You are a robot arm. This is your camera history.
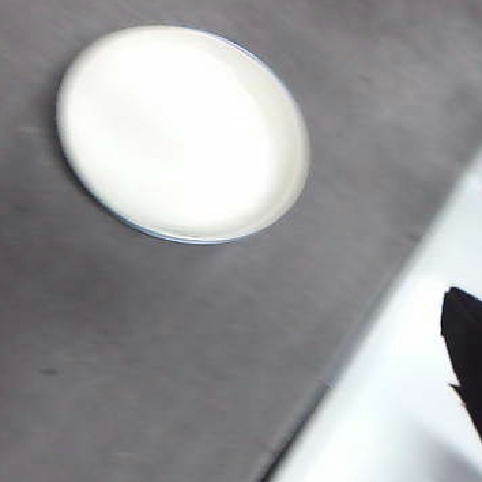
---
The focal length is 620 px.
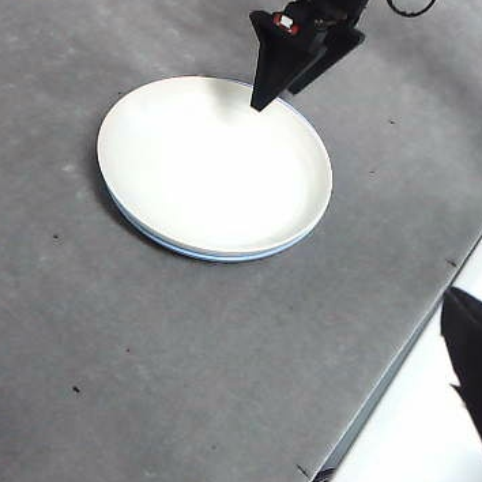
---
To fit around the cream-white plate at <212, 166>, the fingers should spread 200 mm.
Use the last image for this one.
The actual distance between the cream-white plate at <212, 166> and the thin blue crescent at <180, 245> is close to 89 mm.
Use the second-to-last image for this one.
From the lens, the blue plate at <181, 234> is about 480 mm away.
